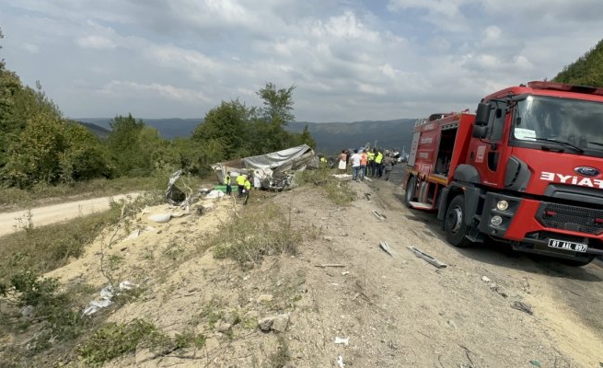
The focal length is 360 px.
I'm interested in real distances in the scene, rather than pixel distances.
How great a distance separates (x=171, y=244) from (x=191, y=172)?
16437mm

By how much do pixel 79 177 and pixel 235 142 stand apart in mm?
16948

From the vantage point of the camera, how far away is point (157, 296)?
4948 millimetres

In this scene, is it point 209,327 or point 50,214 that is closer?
point 209,327

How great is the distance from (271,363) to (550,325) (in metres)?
3.56

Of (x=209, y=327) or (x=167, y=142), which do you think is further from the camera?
(x=167, y=142)

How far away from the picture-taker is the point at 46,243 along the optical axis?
9.54m

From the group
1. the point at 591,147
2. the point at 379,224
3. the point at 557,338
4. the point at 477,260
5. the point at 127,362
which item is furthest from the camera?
the point at 379,224

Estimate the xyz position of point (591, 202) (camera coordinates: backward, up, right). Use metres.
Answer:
(-5.49, -0.29, 4.41)

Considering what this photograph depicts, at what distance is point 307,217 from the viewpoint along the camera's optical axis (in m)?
8.21

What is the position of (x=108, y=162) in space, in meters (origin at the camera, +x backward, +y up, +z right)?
(-23.21, 1.41, -12.59)

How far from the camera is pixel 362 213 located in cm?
895

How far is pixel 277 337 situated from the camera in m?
3.44

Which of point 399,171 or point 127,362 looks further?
point 399,171

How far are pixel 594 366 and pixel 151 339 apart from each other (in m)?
4.43

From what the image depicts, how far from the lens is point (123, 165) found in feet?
85.8

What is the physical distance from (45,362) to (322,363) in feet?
9.33

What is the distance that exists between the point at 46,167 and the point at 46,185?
111cm

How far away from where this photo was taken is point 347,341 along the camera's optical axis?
345 cm

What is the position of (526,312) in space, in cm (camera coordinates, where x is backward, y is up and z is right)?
(-468, -167, 293)

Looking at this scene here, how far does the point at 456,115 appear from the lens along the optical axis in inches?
334

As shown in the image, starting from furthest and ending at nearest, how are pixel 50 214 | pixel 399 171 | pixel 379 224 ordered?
pixel 399 171 > pixel 50 214 > pixel 379 224

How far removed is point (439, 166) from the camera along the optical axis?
9.59 metres
